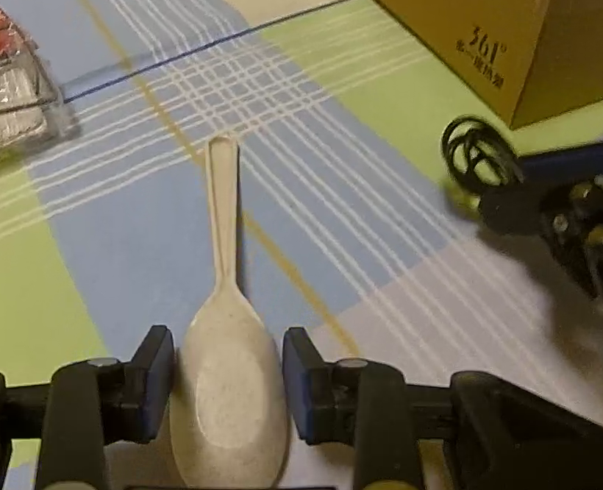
- So how far is point (448, 335) from point (157, 157), in cm? Roughly is fine. Spell it out.
- fourteen centimetres
- Report the depth value at point (519, 299). Give it in cm. Roughly is fine. Spell it out.
- twenty centimetres
- Point (157, 157) is less than 20 centimetres from camera, true?
- no
- Need depth of point (448, 335) from the camera. Give it in cm. Roughly is fine. Spell it out.
- nineteen centimetres
- At what distance from the camera does point (238, 253) appear, in cm? Roughly is fine. Spell it out.
- twenty-one centimetres
- What's the distance from my viewpoint to point (16, 63), in cm? Roughly is fine. Spell it out.
- twenty-three centimetres
- From the camera, how far is point (217, 204), in cm? Roughly is fine. Spell it out.
- twenty-one centimetres
